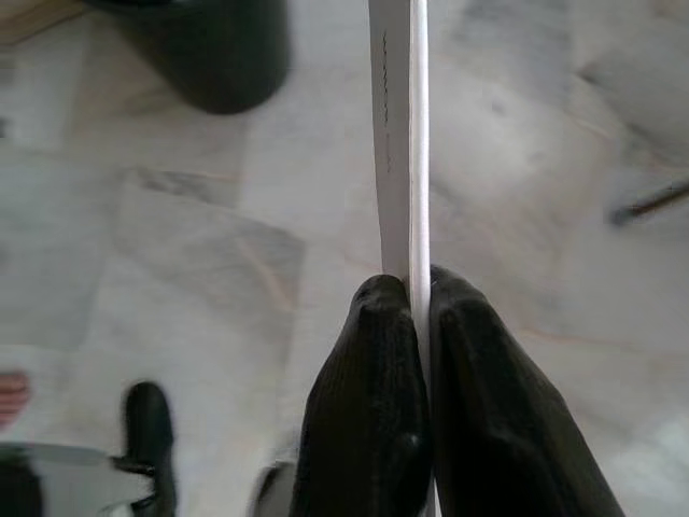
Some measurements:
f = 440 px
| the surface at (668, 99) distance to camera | 81.2 centimetres |
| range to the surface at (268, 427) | 67.1 centimetres |
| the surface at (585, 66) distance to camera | 81.0 centimetres |
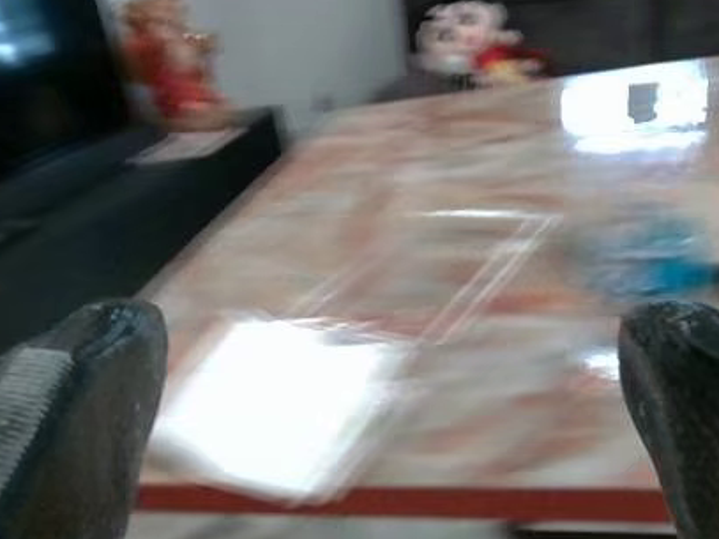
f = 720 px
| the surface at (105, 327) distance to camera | 8.2 centimetres |
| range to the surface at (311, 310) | 47.9 centimetres |
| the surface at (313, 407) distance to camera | 34.6 centimetres |
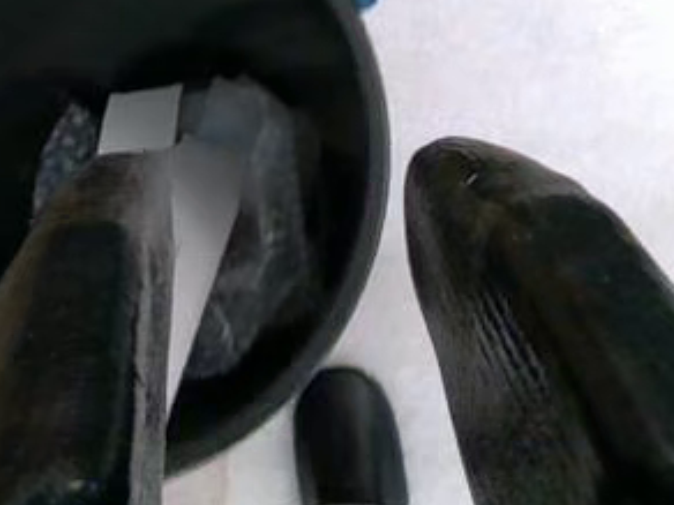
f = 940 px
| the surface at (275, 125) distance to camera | 59.0 centimetres |
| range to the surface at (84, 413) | 5.7 centimetres |
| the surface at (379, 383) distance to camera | 68.0 centimetres |
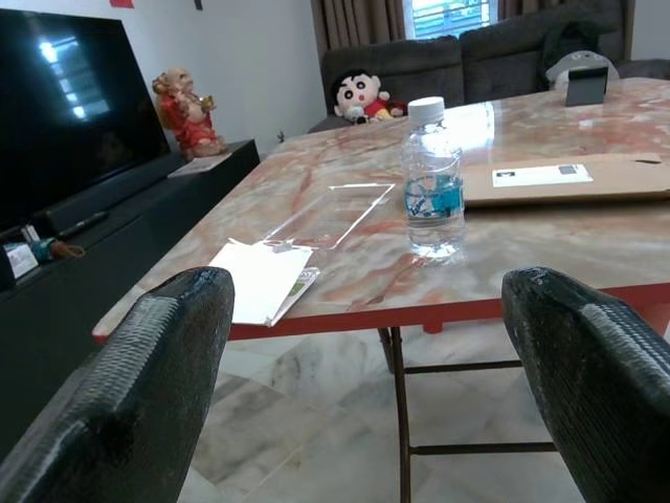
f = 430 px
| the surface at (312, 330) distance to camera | 36.5 centimetres |
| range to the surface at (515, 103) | 101.6 centimetres |
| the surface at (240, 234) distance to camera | 57.2 centimetres |
